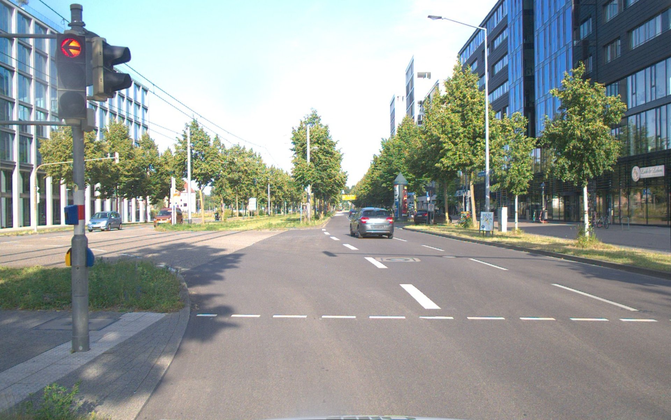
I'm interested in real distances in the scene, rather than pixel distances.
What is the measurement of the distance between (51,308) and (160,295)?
4.92 ft

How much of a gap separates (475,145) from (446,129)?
2.26 meters

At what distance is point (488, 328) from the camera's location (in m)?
7.23

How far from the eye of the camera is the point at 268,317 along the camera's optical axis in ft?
26.0

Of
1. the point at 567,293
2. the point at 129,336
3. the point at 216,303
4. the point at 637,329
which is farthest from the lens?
the point at 567,293

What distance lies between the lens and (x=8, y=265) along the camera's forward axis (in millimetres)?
14966

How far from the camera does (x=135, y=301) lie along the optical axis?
28.5 feet

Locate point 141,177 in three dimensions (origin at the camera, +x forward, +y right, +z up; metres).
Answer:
(76.03, -26.89, 3.71)

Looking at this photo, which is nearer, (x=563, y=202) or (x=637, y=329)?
(x=637, y=329)

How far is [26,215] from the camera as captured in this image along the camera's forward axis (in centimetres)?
7093

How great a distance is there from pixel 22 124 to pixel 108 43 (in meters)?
1.22

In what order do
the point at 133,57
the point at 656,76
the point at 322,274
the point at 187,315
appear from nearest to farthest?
1. the point at 133,57
2. the point at 187,315
3. the point at 322,274
4. the point at 656,76

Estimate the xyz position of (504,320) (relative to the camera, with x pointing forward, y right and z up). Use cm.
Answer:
(775, 224, -149)

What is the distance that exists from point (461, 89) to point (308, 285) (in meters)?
28.2

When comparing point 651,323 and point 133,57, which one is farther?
point 651,323

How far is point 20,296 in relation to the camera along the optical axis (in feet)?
27.4

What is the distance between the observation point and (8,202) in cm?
6696

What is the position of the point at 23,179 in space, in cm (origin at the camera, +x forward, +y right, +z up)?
(7309, -4109, 333)

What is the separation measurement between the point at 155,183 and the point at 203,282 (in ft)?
230

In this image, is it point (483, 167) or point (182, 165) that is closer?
point (483, 167)

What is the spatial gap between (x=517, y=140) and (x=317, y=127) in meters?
30.2

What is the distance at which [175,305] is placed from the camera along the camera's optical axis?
830 cm

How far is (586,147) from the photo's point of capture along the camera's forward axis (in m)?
19.9
